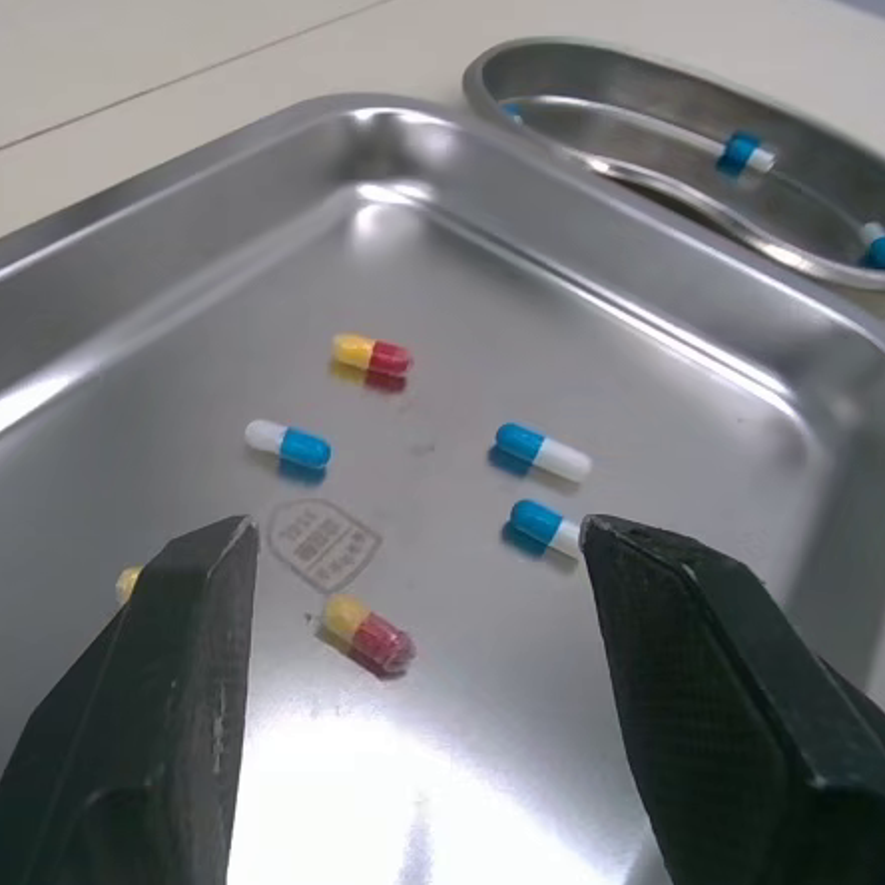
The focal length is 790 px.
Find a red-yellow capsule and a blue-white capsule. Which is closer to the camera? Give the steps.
Red-yellow capsule: at (361, 351), depth ≈ 20.5 cm
Blue-white capsule: at (290, 445), depth ≈ 18.2 cm
Depths: 18.2 < 20.5
Closer to the camera: blue-white capsule
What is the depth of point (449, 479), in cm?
18.9
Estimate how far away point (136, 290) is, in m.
0.206
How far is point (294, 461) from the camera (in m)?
0.184
